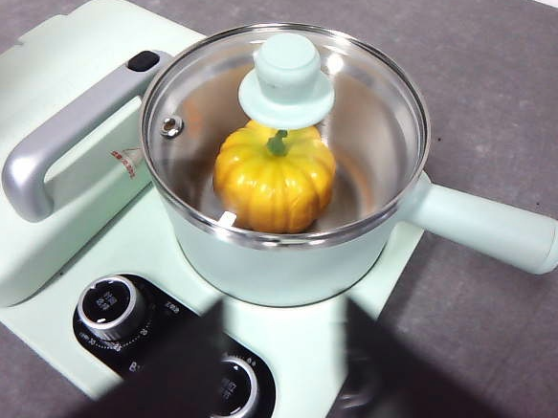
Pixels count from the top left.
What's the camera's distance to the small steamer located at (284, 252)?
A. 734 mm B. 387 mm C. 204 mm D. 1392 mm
C. 204 mm

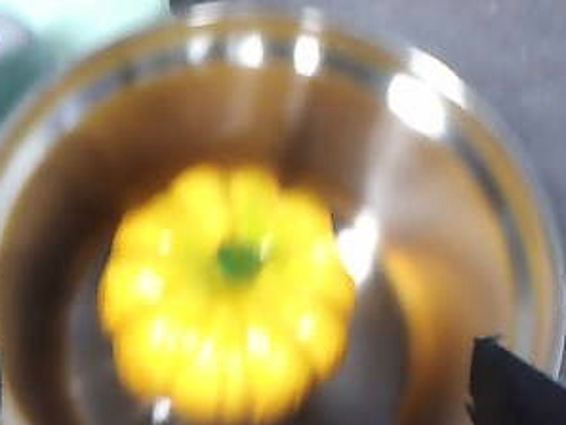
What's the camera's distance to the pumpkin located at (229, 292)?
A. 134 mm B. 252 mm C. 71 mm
B. 252 mm

